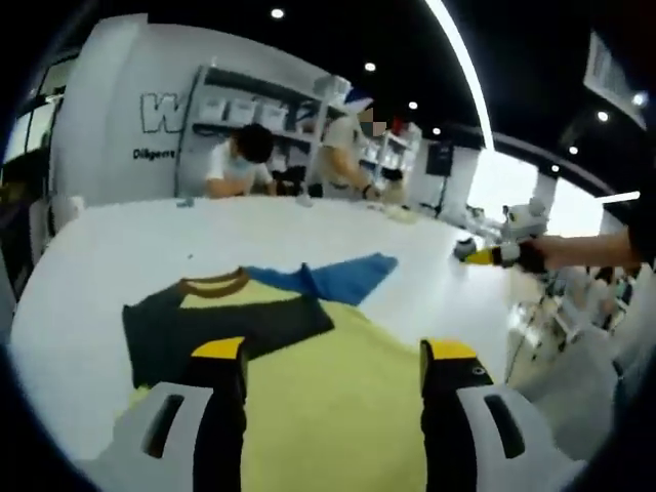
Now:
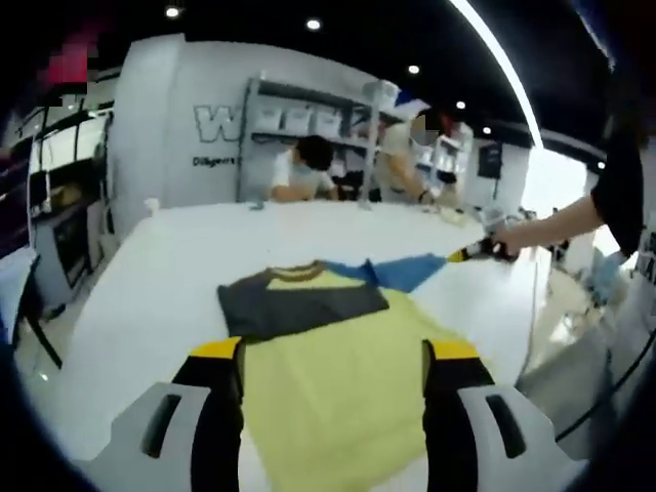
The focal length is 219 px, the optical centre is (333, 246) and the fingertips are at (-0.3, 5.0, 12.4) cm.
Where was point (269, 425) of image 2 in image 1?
out of view
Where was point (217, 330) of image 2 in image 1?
[122, 365]
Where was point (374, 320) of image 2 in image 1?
[316, 345]
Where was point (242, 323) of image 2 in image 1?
[149, 357]
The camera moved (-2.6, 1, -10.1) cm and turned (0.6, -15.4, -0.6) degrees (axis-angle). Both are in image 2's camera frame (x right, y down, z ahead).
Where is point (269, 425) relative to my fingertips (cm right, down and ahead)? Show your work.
In image 1: out of view, so can't triangulate
Depth ≈ 17.0 cm
Right of the camera ≈ -7.0 cm
Down from the camera ≈ 19.5 cm
Offset = (right, down, depth) - fingertips = (-7.0, 19.5, 17.0) - (-0.3, 5.0, 12.4) = (-6.7, 14.5, 4.6) cm
Between the fingers? no
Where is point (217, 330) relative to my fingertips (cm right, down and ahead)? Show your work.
In image 1: (122, 365)
Lens distortion: too large to triangulate
Depth ≈ 28.9 cm
Right of the camera ≈ -18.0 cm
Down from the camera ≈ 13.1 cm
Offset = (right, down, depth) - fingertips = (-18.0, 13.1, 28.9) - (-0.3, 5.0, 12.4) = (-17.7, 8.1, 16.5) cm
Between the fingers? no
